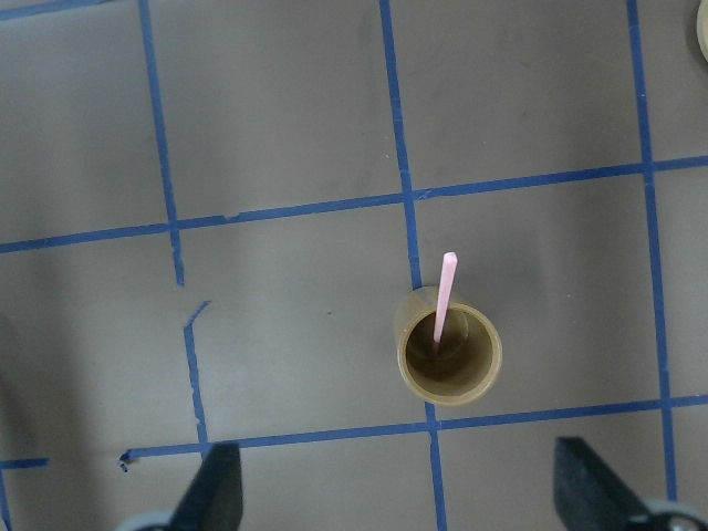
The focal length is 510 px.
how far left or right do the fingers have to go to be in line with the cup at <454, 376>
Roughly is fine. Reply in plain English.
Probably 0.07m to the right.
tcp to the cup at <454, 376> along the approach axis, how far
Roughly is fine. Reply in plain English.
Still 0.29m.
